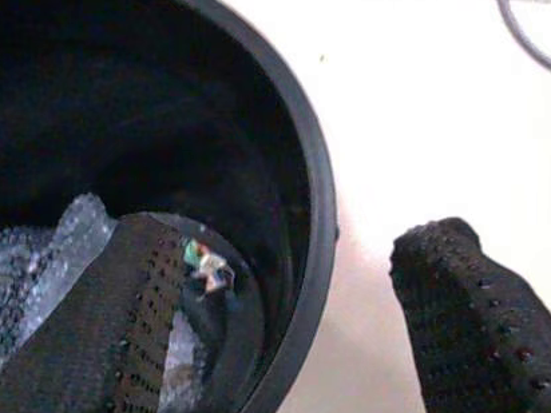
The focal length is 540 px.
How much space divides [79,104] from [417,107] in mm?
327

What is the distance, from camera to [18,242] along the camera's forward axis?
390 mm

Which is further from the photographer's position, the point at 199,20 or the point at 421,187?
the point at 421,187

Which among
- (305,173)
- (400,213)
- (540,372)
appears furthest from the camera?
(400,213)

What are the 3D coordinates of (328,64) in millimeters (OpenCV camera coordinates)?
(53, -143, 543)

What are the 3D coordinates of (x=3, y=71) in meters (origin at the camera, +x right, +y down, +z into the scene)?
(-0.153, -0.076, 0.295)

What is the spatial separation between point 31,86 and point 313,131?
0.604ft

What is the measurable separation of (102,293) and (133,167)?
340mm

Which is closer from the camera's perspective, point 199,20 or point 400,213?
point 199,20

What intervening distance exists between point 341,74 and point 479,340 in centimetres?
49.2

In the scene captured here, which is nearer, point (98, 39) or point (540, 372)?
point (540, 372)

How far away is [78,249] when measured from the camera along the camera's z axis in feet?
1.29

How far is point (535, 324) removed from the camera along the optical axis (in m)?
0.07

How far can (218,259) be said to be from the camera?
0.45 m

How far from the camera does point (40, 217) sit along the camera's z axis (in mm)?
403

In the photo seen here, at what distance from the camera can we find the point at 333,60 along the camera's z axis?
1.786ft

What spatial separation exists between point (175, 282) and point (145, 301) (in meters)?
0.02

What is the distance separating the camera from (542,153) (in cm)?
51.3

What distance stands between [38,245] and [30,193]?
0.133ft

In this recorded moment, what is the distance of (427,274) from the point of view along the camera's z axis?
0.09 m

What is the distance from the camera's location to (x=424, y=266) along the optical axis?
9.3 centimetres

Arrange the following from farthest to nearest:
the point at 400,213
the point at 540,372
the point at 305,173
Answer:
the point at 400,213
the point at 305,173
the point at 540,372

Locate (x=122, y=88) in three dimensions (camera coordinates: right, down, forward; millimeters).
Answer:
(-92, -71, 320)
